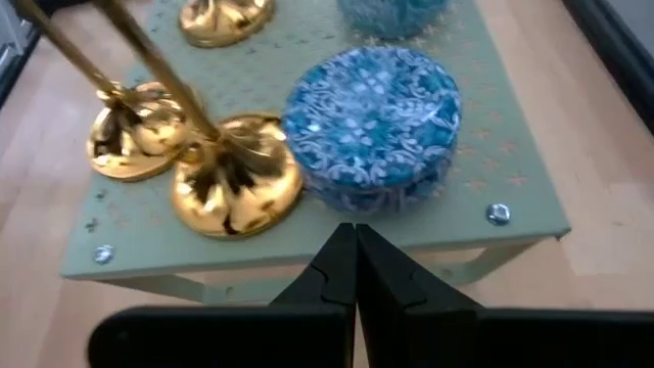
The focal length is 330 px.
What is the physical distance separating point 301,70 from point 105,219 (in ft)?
0.41

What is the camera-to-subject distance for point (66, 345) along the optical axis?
0.27m

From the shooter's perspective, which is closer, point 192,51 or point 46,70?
point 192,51

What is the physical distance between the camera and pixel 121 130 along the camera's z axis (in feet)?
0.54

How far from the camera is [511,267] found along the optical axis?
24.0cm

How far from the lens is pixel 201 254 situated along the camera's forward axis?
0.459 ft

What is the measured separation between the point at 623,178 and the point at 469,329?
30.7 centimetres

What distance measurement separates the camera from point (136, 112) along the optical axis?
167 millimetres

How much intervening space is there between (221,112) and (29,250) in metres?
0.30

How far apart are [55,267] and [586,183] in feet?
1.54

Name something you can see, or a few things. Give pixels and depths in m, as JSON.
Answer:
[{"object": "bases", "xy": [134, 127], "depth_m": 0.165}]

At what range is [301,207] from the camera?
14.2 centimetres

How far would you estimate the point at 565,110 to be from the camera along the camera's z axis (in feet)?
0.95

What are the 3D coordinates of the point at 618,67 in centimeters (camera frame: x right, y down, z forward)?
(26.2, -10.2, 29.3)

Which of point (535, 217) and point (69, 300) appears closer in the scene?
point (535, 217)

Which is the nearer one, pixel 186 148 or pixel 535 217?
pixel 535 217

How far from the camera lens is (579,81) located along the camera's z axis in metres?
0.30

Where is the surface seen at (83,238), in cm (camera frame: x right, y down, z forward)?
(-11.4, 2.7, 15.5)
